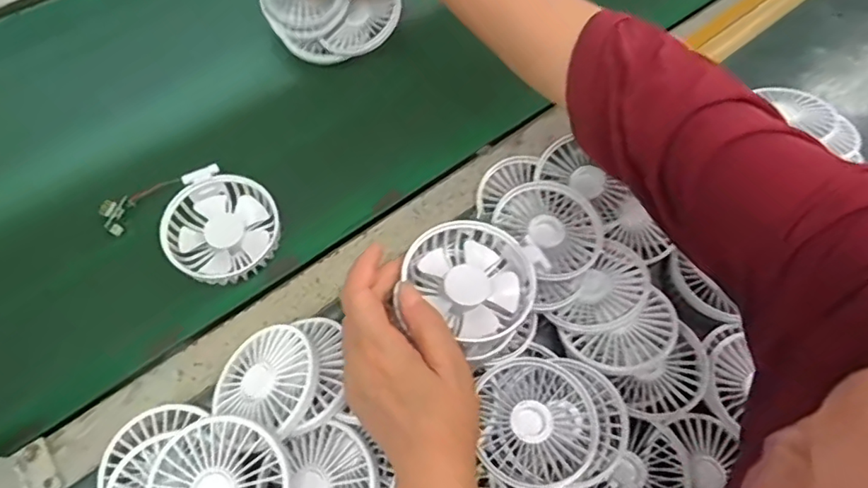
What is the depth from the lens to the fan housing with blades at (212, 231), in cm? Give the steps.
Edge pixels: (159, 224), (280, 224)
Physical span parallel to the image plane ≈ 10.1 cm
Apparent span = 280 − 159 = 121 px
Focal length ≈ 540 px
Distance from the camera = focal length × physical span ÷ apparent span = 540 × 10.1 ÷ 121 = 45.1 cm
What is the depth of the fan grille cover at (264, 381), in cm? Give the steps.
Edge pixels: (288, 324), (253, 420)
Physical span parallel to the image plane ≈ 7.2 cm
Apparent span = √((288 − 253)² + (420 − 324)²) = 102 px
Distance from the camera = focal length × physical span ÷ apparent span = 540 × 7.2 ÷ 102 = 38.1 cm
